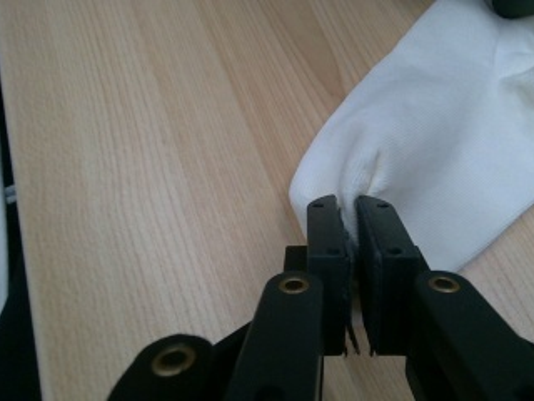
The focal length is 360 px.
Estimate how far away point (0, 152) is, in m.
0.179
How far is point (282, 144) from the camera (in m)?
0.136
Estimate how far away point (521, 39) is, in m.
0.148
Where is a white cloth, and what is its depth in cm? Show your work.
Location: (449, 137)
Opposite edges: (383, 60), (532, 201)
Apparent size = sqrt((532 - 383)**2 + (201 - 60)**2) = 205 px
Real size ~ 7.5 cm
Depth = focal length * real size / apparent size = 360 * 7.5 / 205 = 13.2 cm
